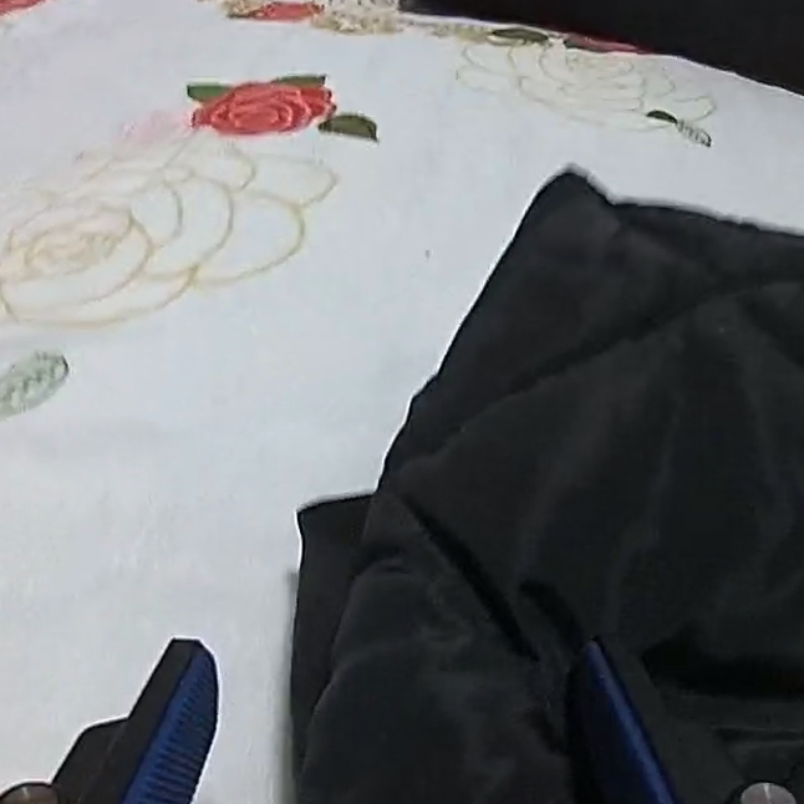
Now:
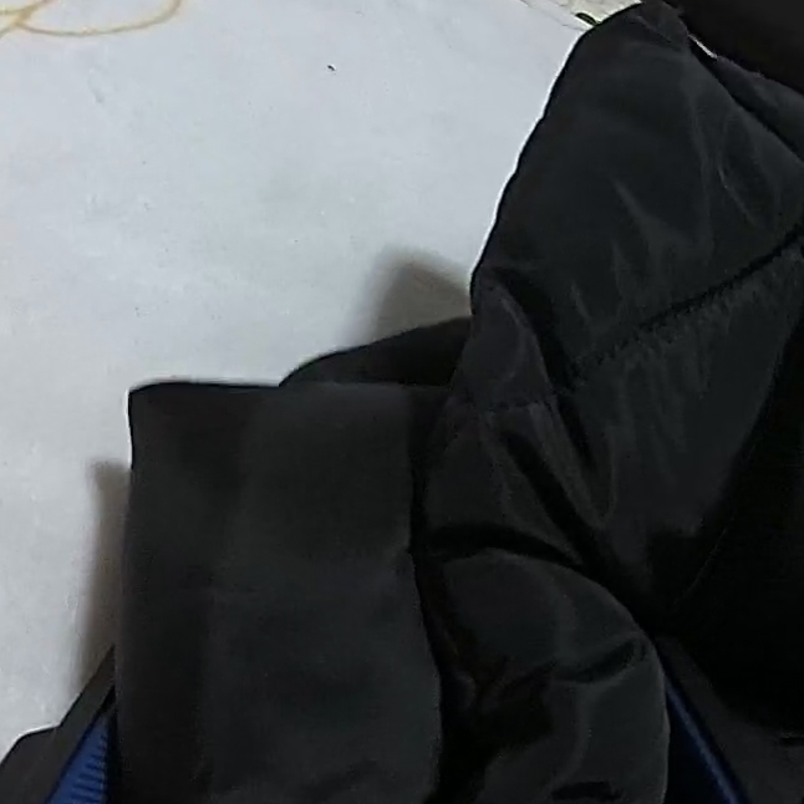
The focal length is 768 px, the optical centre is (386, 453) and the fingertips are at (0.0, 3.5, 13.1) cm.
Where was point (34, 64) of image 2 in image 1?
[207, 311]
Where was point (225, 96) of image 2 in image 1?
[349, 304]
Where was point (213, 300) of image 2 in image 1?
[355, 449]
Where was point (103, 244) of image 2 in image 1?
[277, 429]
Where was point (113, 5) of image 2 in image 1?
[255, 248]
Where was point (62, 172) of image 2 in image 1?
[244, 388]
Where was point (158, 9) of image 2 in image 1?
[288, 243]
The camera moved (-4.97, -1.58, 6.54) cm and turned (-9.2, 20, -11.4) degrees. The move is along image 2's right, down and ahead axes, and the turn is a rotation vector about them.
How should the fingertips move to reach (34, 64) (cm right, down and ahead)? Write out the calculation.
Match in image 1: (207, 311)
Lens distortion: too large to triangulate
Depth by eye: about 16.4 cm
Right of the camera: about -9.1 cm
Down from the camera: about -10.0 cm
From the fingertips = (right, down, depth) - fingertips = (-9.1, -10.0, 16.4) - (0.0, 3.5, 13.1) = (-9.1, -13.5, 3.3) cm
Between the fingers? no
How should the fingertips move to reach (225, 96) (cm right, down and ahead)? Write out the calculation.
Match in image 1: (349, 304)
Lens distortion: too large to triangulate
Depth by eye: about 19.0 cm
Right of the camera: about -4.4 cm
Down from the camera: about -9.7 cm
From the fingertips = (right, down, depth) - fingertips = (-4.4, -9.7, 19.0) - (0.0, 3.5, 13.1) = (-4.4, -13.2, 5.9) cm
Between the fingers? no
